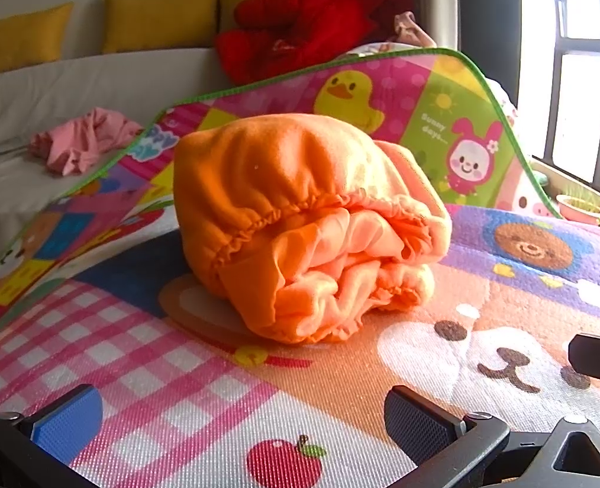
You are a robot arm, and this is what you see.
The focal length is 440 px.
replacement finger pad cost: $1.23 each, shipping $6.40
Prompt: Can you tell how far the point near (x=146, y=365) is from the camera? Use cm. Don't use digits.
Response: twenty centimetres

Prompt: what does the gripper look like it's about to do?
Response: It looks set to pick up or handle the bundled orange fabric item.

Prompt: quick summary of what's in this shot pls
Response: A bundled-up orange fabric item with gathered edges sits on a colourful cartoon-print surface, with gripper fingers at the bottom edge and cushions and other fabric behind.

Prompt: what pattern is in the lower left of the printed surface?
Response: It's a pink and white gingham check.

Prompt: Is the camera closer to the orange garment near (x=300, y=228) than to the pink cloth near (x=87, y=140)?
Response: yes

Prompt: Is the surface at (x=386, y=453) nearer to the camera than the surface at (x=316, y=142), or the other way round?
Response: the surface at (x=386, y=453)

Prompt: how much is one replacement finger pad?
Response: One replacement finger pad costs $1.23.

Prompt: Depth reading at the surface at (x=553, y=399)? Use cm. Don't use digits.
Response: twenty centimetres

